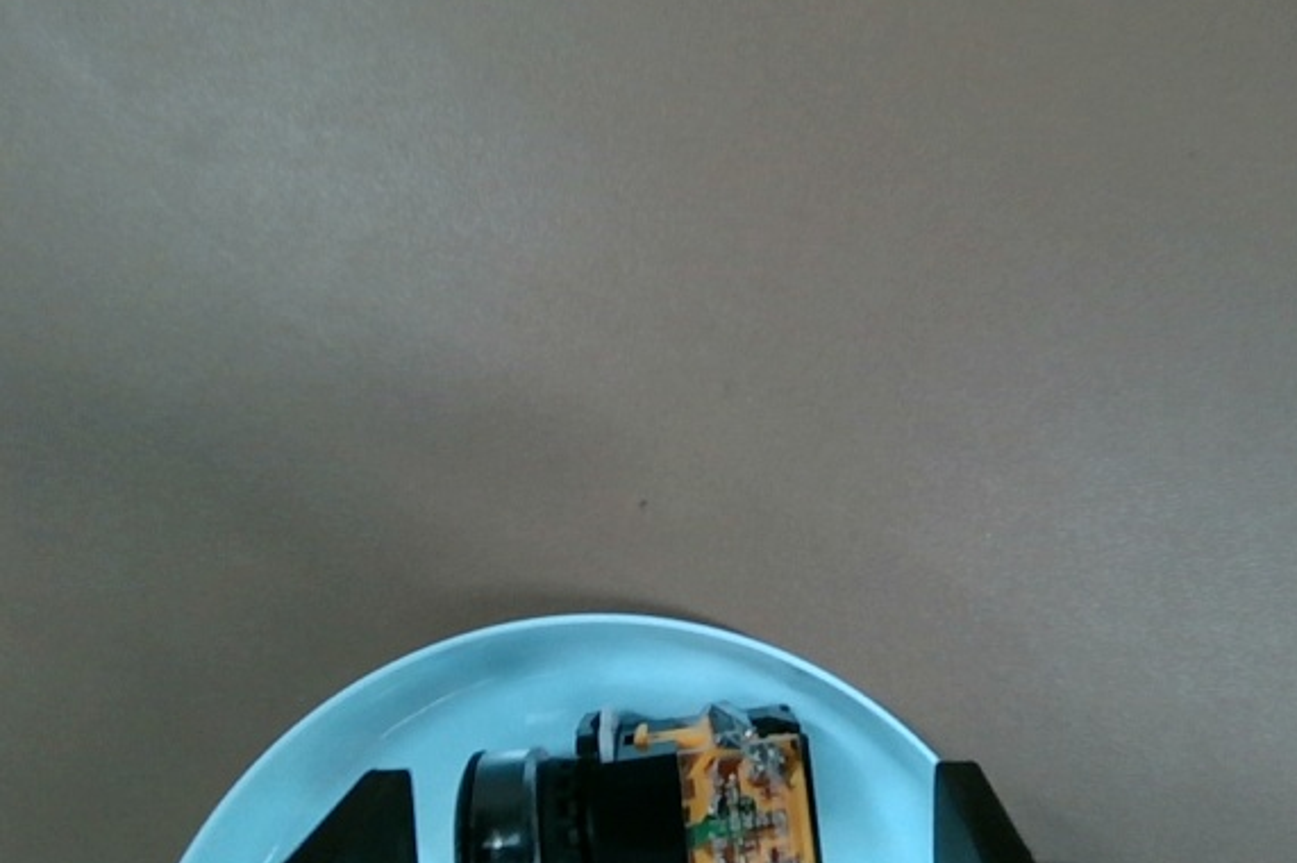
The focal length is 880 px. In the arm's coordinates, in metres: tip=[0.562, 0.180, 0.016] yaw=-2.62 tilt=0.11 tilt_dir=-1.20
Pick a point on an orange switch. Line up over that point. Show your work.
Orange switch: at (680, 816)
Going straight down, the gripper lands at: (679, 783)
Gap right in the image ≈ 0.000 m
Gap up in the image ≈ -0.006 m
Image right, in the arm's axes = (cos(yaw), sin(yaw)) = (cos(-2.62), sin(-2.62)) = (-0.867, -0.498)
Image up, in the arm's axes = (-sin(yaw), cos(yaw)) = (0.498, -0.867)
Move = gap right * image right + gap up * image up = 0.000 * (-0.867, -0.498) + (-0.006) * (0.498, -0.867) = (-0.003, 0.005) m
New position = tip + move = (0.562, 0.180) + (-0.003, 0.005) = (0.559, 0.185) m
Distance to move = sqrt((-0.003)^2 + 0.005^2) = 0.006 m
Already lined up (within 0.02 m)? 0.006 < 0.02, so yes
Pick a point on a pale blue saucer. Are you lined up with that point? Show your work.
Pale blue saucer: at (544, 671)
Going straight down, the gripper lands at: (679, 783)
Gap right in the image ≈ -0.029 m
Gap up in the image ≈ 0.018 m
Image right, in the arm's axes = (cos(yaw), sin(yaw)) = (cos(-2.62), sin(-2.62)) = (-0.867, -0.498)
Image up, in the arm's axes = (-sin(yaw), cos(yaw)) = (0.498, -0.867)
Move = gap right * image right + gap up * image up = -0.029 * (-0.867, -0.498) + 0.018 * (0.498, -0.867) = (0.034, -0.001) m
New position = tip + move = (0.562, 0.180) + (0.034, -0.001) = (0.596, 0.179) m
Distance to move = sqrt(0.034^2 + (-0.001)^2) = 0.034 m
Lined up (within 0.02 m)? 0.034 >= 0.02, so no
